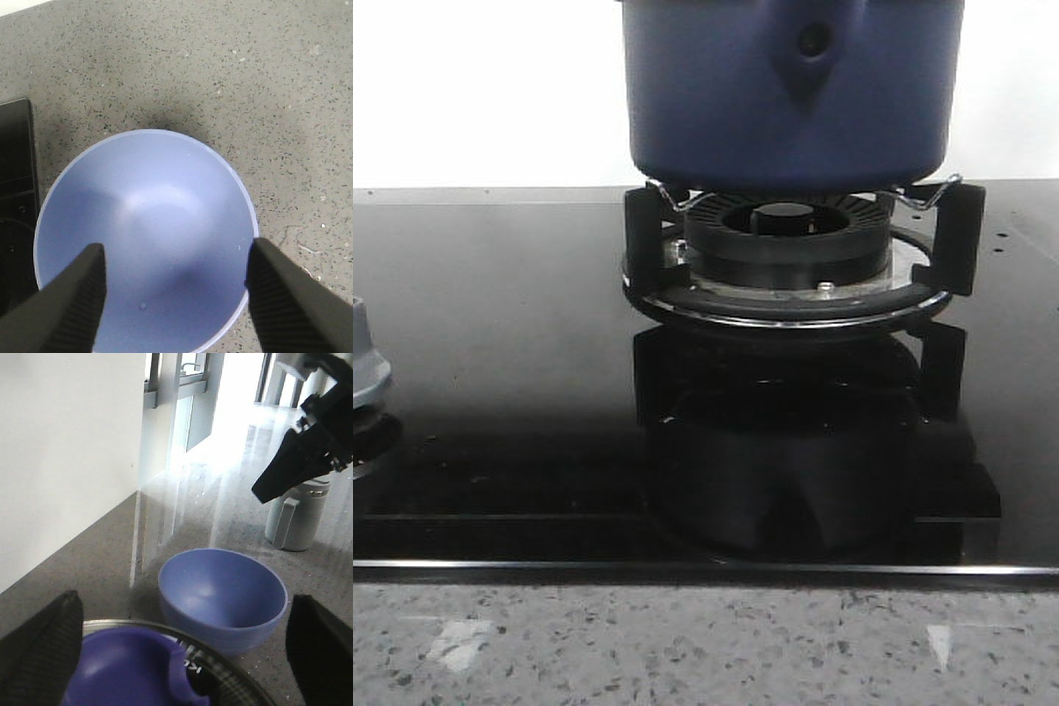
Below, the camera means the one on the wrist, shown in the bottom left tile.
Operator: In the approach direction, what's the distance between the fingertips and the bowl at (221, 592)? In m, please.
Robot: 0.305 metres more.
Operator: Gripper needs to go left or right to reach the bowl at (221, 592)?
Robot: My answer: right.
